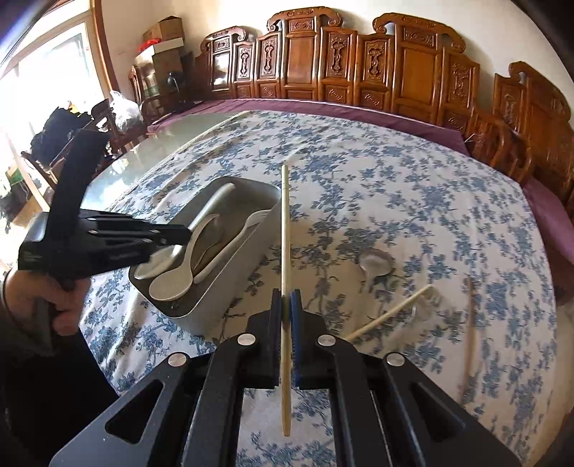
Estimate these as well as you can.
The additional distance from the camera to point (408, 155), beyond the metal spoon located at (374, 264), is 0.172 m.
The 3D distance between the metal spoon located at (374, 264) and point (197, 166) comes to 0.430 m.
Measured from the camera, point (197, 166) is 0.467 m away.
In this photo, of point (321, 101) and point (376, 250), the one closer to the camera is point (376, 250).
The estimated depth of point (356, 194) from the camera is 0.348 m.
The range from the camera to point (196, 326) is 0.200 m.
